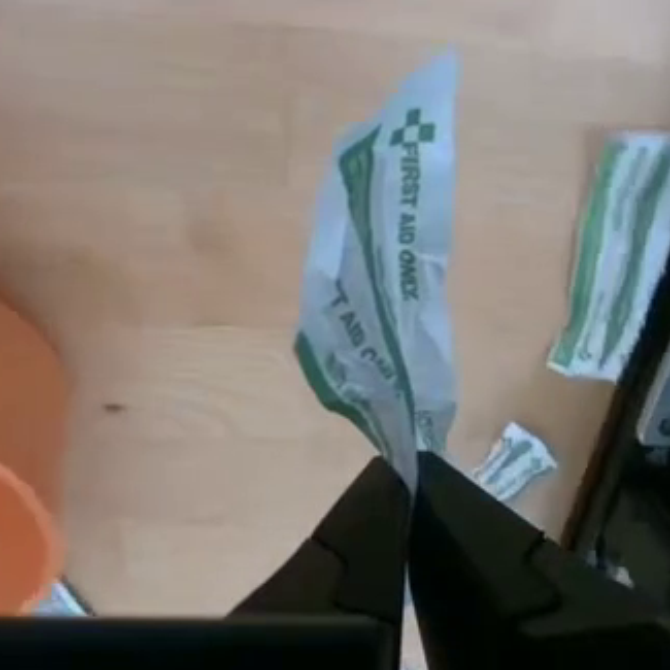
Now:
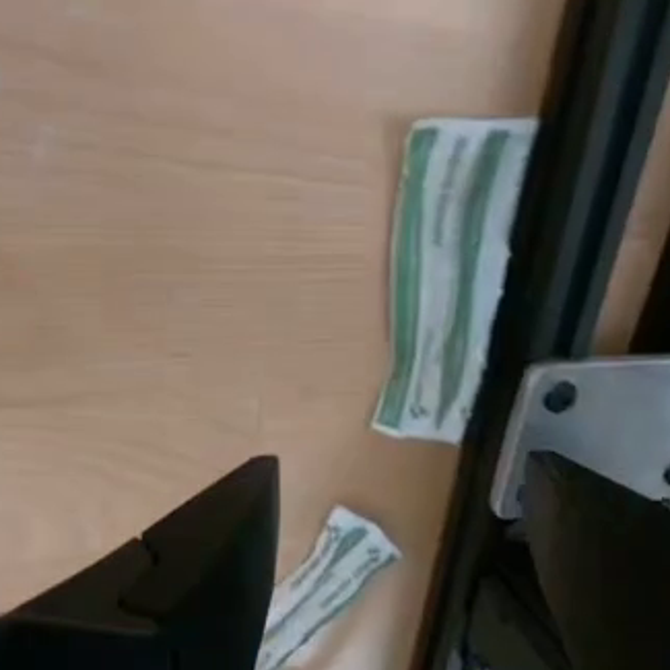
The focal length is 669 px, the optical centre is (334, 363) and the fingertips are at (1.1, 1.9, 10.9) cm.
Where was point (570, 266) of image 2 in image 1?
out of view
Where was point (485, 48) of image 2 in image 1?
out of view
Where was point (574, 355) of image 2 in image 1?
out of view
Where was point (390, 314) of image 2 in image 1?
[571, 280]
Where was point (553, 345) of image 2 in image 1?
out of view
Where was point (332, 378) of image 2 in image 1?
[521, 325]
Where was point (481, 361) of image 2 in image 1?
[640, 320]
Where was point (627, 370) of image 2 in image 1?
out of view
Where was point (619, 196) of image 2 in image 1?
out of view
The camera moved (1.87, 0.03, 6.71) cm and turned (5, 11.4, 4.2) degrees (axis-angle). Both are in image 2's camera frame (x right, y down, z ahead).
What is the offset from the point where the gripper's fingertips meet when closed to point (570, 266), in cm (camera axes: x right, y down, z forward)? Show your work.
Match in image 1: out of view, so can't triangulate
Depth by eye ≈ 16.9 cm
Right of the camera = (x - centre x) × depth / focal length = (570 - 334) × 16.9 / 669 = 6.0 cm
Down from the camera = (y - centre y) × depth / focal length = (266 - 363) × 16.9 / 669 = -2.5 cm
Offset = (right, down, depth) - fingertips = (6.0, -2.5, 16.9) - (1.1, 1.9, 10.9) = (4.9, -4.4, 6.0) cm
Is that point where the fingertips would close? no
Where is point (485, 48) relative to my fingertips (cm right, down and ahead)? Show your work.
Match in image 1: out of view, so can't triangulate
Depth by eye ≈ 15.6 cm
Right of the camera = (x - centre x) × depth / focal length = (485 - 334) × 15.6 / 669 = 3.5 cm
Down from the camera = (y - centre y) × depth / focal length = (48 - 363) × 15.6 / 669 = -7.3 cm
Offset = (right, down, depth) - fingertips = (3.5, -7.3, 15.6) - (1.1, 1.9, 10.9) = (2.4, -9.2, 4.7) cm
Is that point where the fingertips would close? no
